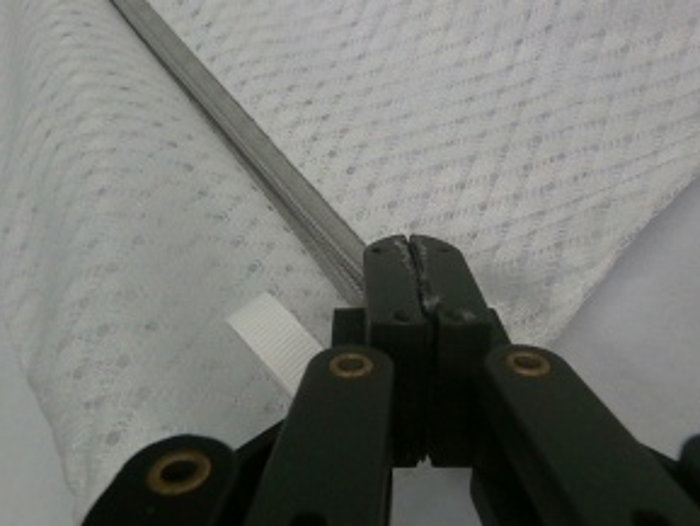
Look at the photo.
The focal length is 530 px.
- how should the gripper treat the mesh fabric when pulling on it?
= gently, so it doesn't snag or tear
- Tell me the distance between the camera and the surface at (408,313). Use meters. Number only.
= 0.075
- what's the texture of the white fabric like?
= it's a mesh covered in rows of tiny holes.
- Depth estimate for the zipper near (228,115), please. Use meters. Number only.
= 0.143
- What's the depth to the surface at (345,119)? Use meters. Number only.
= 0.135
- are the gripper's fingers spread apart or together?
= together, pretty much closed
